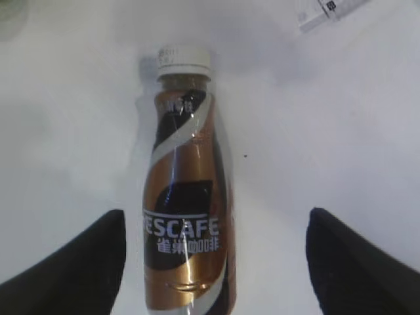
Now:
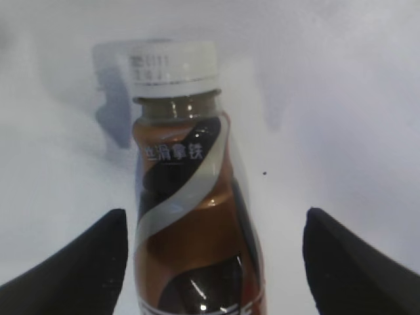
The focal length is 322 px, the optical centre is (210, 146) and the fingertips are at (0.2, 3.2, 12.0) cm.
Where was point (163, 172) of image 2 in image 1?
[168, 120]
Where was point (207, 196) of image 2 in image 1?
[192, 138]
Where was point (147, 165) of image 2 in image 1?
[160, 117]
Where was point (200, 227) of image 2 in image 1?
[186, 156]
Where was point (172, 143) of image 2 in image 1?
[175, 99]
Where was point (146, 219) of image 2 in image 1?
[155, 152]
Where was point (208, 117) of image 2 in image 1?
[199, 90]
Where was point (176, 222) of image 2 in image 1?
[172, 152]
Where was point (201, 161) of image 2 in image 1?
[191, 114]
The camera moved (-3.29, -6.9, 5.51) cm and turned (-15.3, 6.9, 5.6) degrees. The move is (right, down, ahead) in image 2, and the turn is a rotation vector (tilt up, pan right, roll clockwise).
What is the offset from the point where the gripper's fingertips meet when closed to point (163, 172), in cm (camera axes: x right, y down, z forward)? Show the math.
Match in image 1: (168, 120)
Lens distortion: small
With the camera's turn undone = (168, 120) rotated by (15.3, -6.9, -5.6) degrees = (117, 34)
Shift in y = 34 - 172 = -138 px
Pixels from centre = 34 - 146 = -112 px
Depth = (focal length * move down - pixels from centre * move ahead) / shift = (322 * (-6.9) - (-112) * 5.51) / (-138) = (-2221.8 - (-617.12)) / (-138) = -1604.68 / (-138) = 11.6 cm
Right of the camera = (x - centre x) * depth / focal length = (163 - 210) * 11.6 / 322 = -1.7 cm
Down from the camera = (y - centre y) * depth / focal length = (172 - 146) * 11.6 / 322 = 0.9 cm
From the fingertips = (right, down, depth) - fingertips = (-1.7, 0.9, 11.6) - (0.2, 3.2, 12.0) = (-1.9, -2.3, -0.4) cm
Between the fingers? no
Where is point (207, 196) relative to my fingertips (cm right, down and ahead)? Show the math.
Match in image 1: (192, 138)
Lens distortion: small
With the camera's turn undone = (192, 138) rotated by (15.3, -6.9, -5.6) degrees = (146, 52)
Shift in y = 52 - 196 = -144 px
Pixels from centre = 52 - 146 = -94 px
Depth = (focal length * move down - pixels from centre * move ahead) / shift = (322 * (-6.9) - (-94) * 5.51) / (-144) = (-2221.8 - (-517.94)) / (-144) = -1703.86 / (-144) = 11.8 cm
Right of the camera = (x - centre x) * depth / focal length = (207 - 210) * 11.8 / 322 = -0.1 cm
Down from the camera = (y - centre y) * depth / focal length = (196 - 146) * 11.8 / 322 = 1.8 cm
From the fingertips = (right, down, depth) - fingertips = (-0.1, 1.8, 11.8) - (0.2, 3.2, 12.0) = (-0.3, -1.4, -0.2) cm
Between the fingers? maybe
